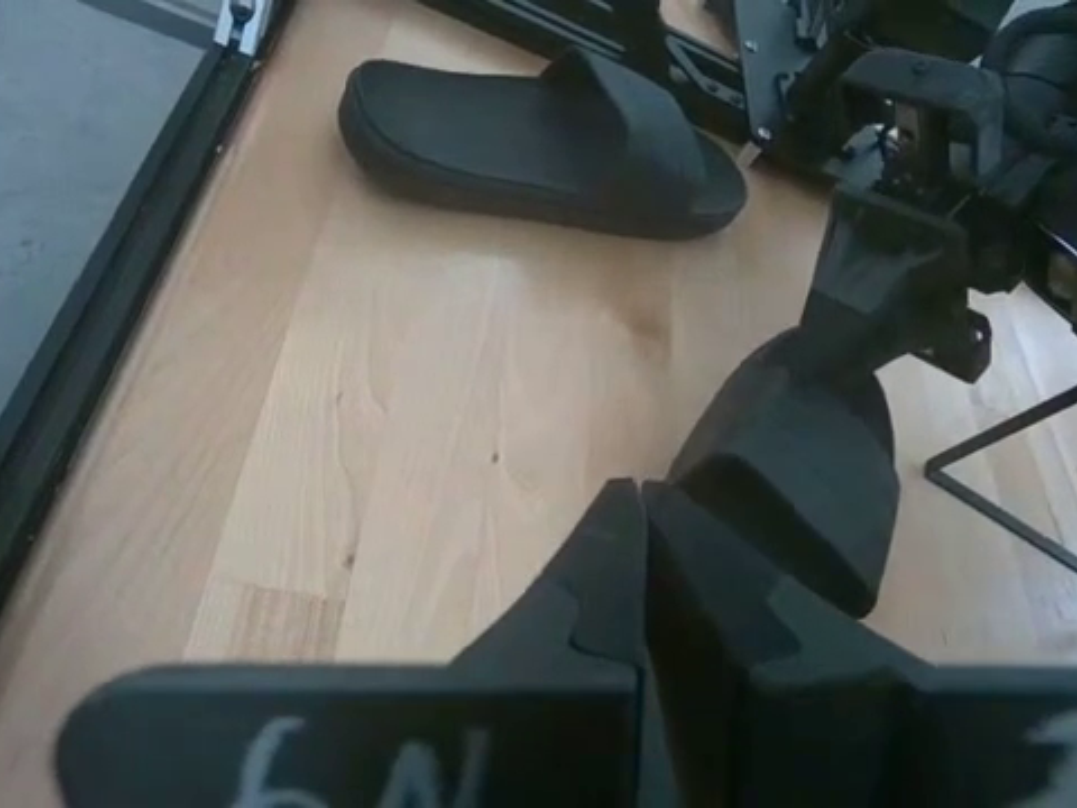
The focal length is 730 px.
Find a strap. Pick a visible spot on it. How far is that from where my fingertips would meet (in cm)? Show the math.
Where the fingertips would meet: pixel (647, 525), depth ≈ 10.9 cm
Strap: pixel (656, 178), depth ≈ 38.7 cm
Forward = object depth - fingertip depth = 38.7 - 10.9 = 27.8 cm
Right of the fingertips ≈ 3.2 cm
Down from the fingertips ≈ -13.7 cm
Distance = sqrt(forward^2 + right^2 + down^2) = sqrt(27.8^2 + 3.2^2 + (-13.7)^2) = 31.2 cm
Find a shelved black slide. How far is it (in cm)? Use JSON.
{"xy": [566, 147], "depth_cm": 38.4}
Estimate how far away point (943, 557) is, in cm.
40.6
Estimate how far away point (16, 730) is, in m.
0.209
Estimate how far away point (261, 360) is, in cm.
29.4
